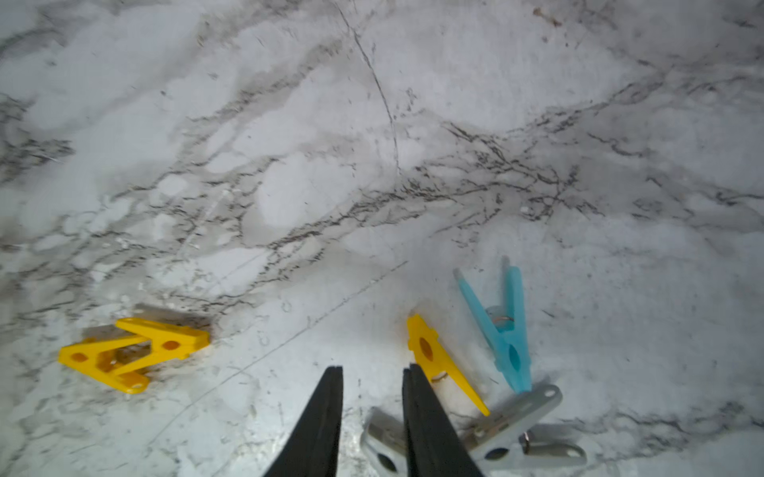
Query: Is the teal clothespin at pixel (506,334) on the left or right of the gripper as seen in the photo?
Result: Horizontally, the teal clothespin at pixel (506,334) is offset from the gripper to the right.
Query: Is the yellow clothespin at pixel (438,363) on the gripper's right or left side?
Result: To grasp the yellow clothespin at pixel (438,363), the jaws have to slide right.
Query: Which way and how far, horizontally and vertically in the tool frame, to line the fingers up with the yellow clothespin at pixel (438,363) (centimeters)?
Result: The in-plane displacement from the gripper axis to the yellow clothespin at pixel (438,363) amounts to 3.2 cm right and 2.7 cm down.
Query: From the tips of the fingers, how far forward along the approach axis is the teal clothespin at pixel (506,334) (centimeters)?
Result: The approach-axis offset between the TCP and the teal clothespin at pixel (506,334) is 3.5 cm.
